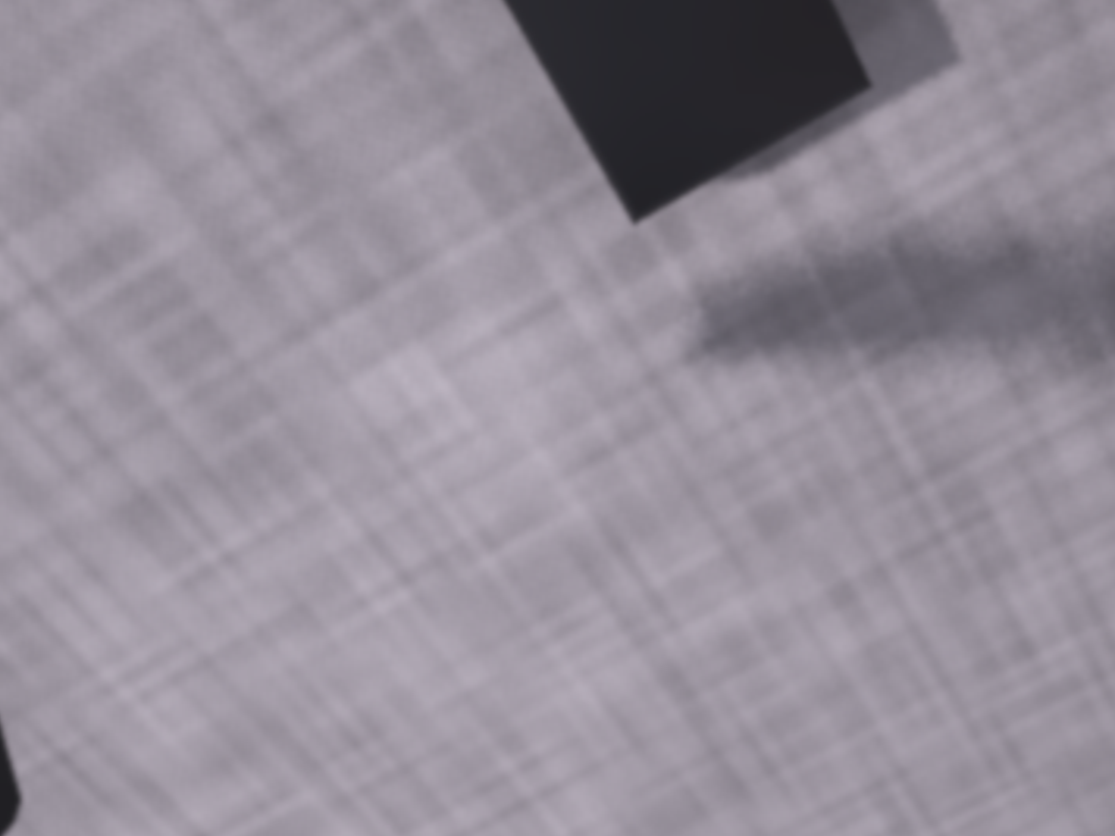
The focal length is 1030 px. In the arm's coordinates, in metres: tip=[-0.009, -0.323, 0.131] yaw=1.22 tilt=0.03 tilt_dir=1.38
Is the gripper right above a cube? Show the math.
Cube: pixel (684, 20)
Going straight down, the gripper lands at: (661, 367)
Error right in the picture ~ 0.004 m
Error up in the picture ~ 0.057 m
Picture right, in the arm's axes = (cos(yaw), sin(yaw)) = (cos(1.22), sin(1.22)) = (0.344, 0.939)
Picture up, in the arm's axes = (-sin(yaw), cos(yaw)) = (-0.939, 0.344)
Move = error right * picture right + error up * picture up = 0.004 * (0.344, 0.939) + 0.057 * (-0.939, 0.344) = (-0.052, 0.023) m
Target = tip + move = (-0.009, -0.323) + (-0.052, 0.023) = (-0.061, -0.300) m
Length of the move = sqrt((-0.052)**2 + 0.023**2) = 0.057 m
Lined up (within 0.02 m)? 0.057 >= 0.02, so no
